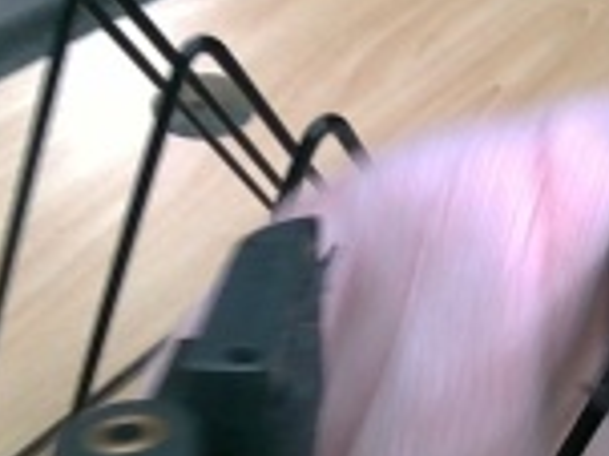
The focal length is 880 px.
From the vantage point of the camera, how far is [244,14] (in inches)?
19.25

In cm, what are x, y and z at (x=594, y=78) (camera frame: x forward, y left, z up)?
(45.7, -15.5, 8.0)

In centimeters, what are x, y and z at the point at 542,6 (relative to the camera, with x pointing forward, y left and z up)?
(50.3, -14.0, 13.0)

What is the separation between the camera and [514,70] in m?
0.459

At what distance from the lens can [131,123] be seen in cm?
42.3

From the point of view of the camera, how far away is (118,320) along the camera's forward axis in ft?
1.129

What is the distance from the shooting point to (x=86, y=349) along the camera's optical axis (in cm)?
33.5

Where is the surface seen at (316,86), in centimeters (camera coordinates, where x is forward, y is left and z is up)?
(44.6, -0.7, 7.1)

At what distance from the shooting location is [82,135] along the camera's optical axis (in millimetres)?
417

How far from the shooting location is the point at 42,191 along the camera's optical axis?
0.392 meters

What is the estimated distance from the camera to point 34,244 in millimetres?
370

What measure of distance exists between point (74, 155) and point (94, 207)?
36 mm

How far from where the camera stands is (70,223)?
378mm
